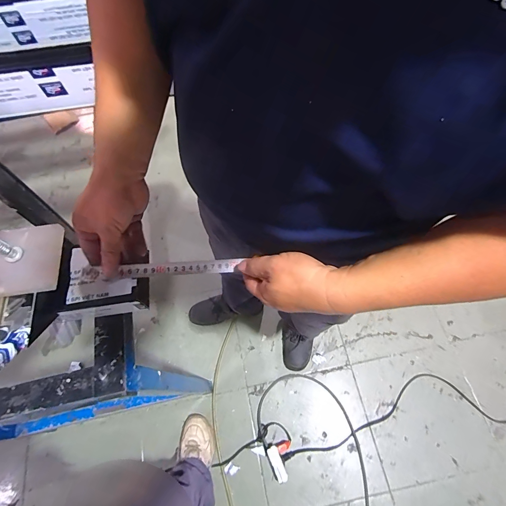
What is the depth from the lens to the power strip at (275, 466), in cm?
104.1
